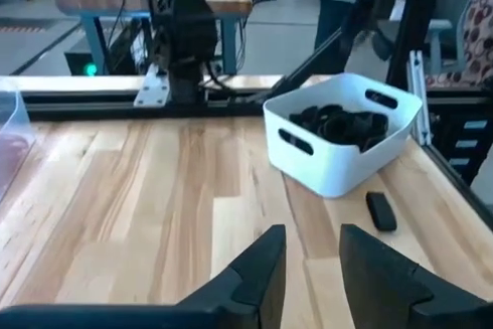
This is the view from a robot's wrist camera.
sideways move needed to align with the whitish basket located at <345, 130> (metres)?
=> 0.07 metres to the right
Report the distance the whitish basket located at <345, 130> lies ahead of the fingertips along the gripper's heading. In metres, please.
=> 0.33 metres
